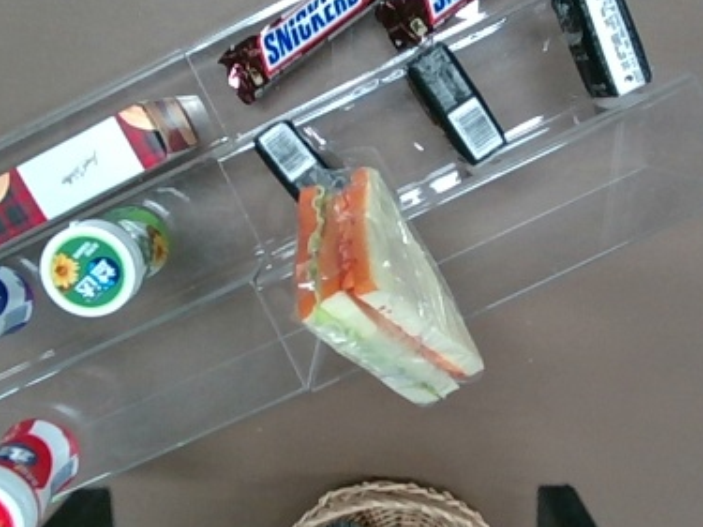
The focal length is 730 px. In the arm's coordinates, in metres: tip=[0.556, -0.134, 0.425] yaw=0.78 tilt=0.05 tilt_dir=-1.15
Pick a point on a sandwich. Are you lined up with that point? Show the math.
Sandwich: at (379, 286)
Where the gripper would land: (363, 298)
Gap right in the picture ~ 0.007 m
Gap up in the picture ~ 0.006 m
Picture right, in the arm's axes = (cos(yaw), sin(yaw)) = (cos(0.78), sin(0.78)) = (0.711, 0.703)
Picture up, in the arm's axes = (-sin(yaw), cos(yaw)) = (-0.703, 0.711)
Move = gap right * picture right + gap up * picture up = 0.007 * (0.711, 0.703) + 0.006 * (-0.703, 0.711) = (0.001, 0.009) m
New position = tip + move = (0.556, -0.134) + (0.001, 0.009) = (0.557, -0.125) m
Distance to move = sqrt(0.001**2 + 0.009**2) = 0.009 m
Lined up (within 0.02 m)? 0.009 < 0.02, so yes
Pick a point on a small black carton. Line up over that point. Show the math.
Small black carton: at (285, 150)
Where the gripper would land: (363, 298)
Gap right in the picture ~ -0.050 m
Gap up in the picture ~ 0.062 m
Picture right, in the arm's axes = (cos(yaw), sin(yaw)) = (cos(0.78), sin(0.78)) = (0.711, 0.703)
Picture up, in the arm's axes = (-sin(yaw), cos(yaw)) = (-0.703, 0.711)
Move = gap right * picture right + gap up * picture up = -0.050 * (0.711, 0.703) + 0.062 * (-0.703, 0.711) = (-0.079, 0.009) m
New position = tip + move = (0.556, -0.134) + (-0.079, 0.009) = (0.477, -0.125) m
Distance to move = sqrt((-0.079)**2 + 0.009**2) = 0.080 m
Lined up before the move (within 0.02 m)? 0.080 >= 0.02, so no
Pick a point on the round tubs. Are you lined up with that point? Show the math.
Round tubs: at (98, 263)
Where the gripper would land: (363, 298)
Gap right in the picture ~ -0.156 m
Gap up in the picture ~ 0.001 m
Picture right, in the arm's axes = (cos(yaw), sin(yaw)) = (cos(0.78), sin(0.78)) = (0.711, 0.703)
Picture up, in the arm's axes = (-sin(yaw), cos(yaw)) = (-0.703, 0.711)
Move = gap right * picture right + gap up * picture up = -0.156 * (0.711, 0.703) + 0.001 * (-0.703, 0.711) = (-0.112, -0.109) m
New position = tip + move = (0.556, -0.134) + (-0.112, -0.109) = (0.444, -0.243) m
Distance to move = sqrt((-0.112)**2 + (-0.109)**2) = 0.156 m
Lined up (within 0.02 m)? 0.156 >= 0.02, so no
